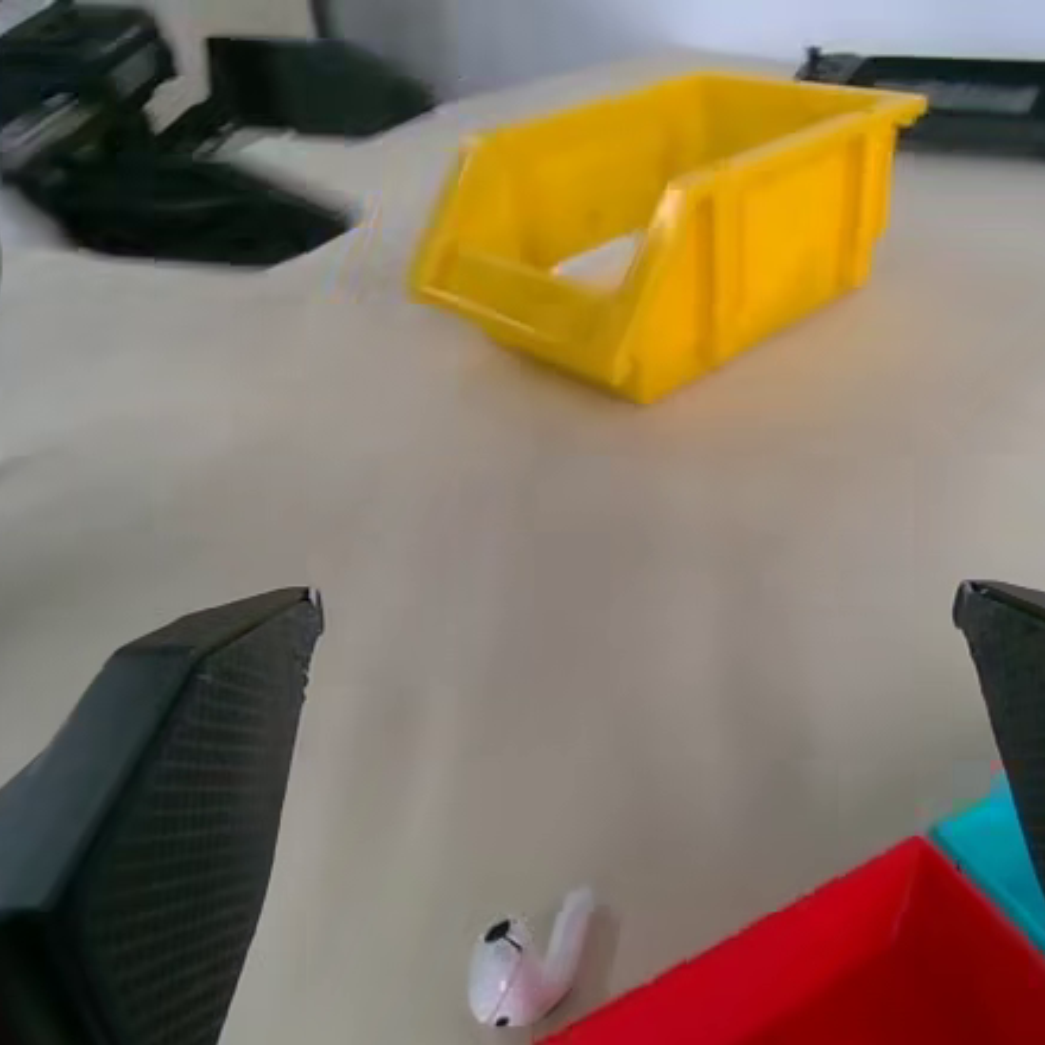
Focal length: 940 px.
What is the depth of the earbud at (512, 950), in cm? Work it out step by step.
Physical size ≈ 2.1 cm
Opposite edges: (478, 941), (577, 967)
Size in pixels = √((577 - 478)² + (967 - 941)²) = 102 px
Depth = focal length · physical size / size in pixels = 940 · 2.1 / 102 = 19.4 cm
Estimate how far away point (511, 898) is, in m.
0.207
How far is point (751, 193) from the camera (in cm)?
33.9
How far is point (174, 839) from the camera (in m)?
0.065
